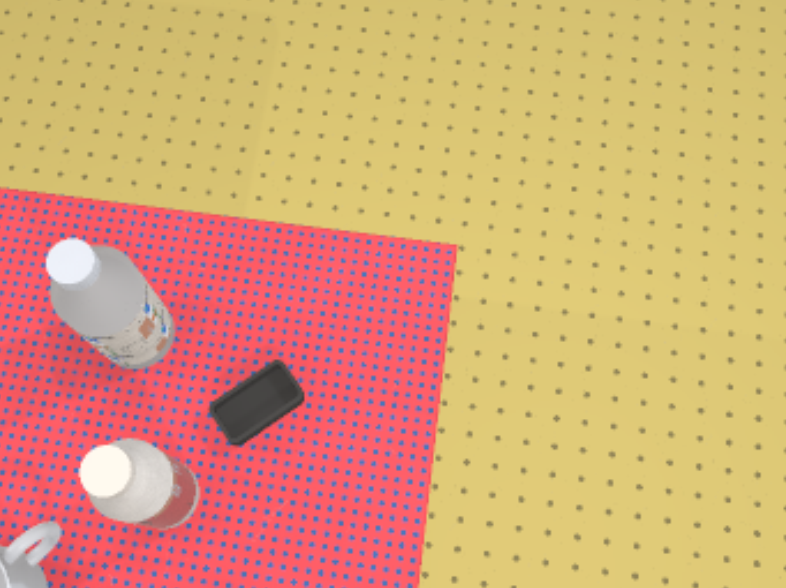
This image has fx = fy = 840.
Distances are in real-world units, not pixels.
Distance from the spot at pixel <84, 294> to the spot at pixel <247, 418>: 0.175 m
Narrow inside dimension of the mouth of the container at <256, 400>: 0.030 m
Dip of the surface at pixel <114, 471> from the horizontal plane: 1°
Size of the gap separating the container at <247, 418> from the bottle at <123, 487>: 0.036 m
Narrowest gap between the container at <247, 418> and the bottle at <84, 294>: 0.059 m
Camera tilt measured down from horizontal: 72°
